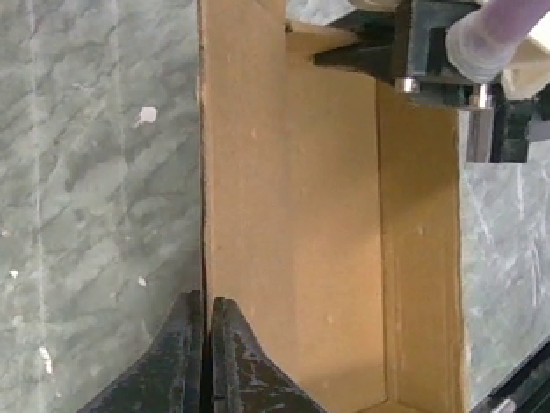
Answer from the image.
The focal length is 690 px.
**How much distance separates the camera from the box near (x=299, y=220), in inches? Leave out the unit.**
12.4

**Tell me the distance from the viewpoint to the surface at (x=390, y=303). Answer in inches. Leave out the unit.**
13.4

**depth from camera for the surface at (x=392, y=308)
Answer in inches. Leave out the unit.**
13.4

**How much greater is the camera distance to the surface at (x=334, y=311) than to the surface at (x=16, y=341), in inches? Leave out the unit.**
3.1

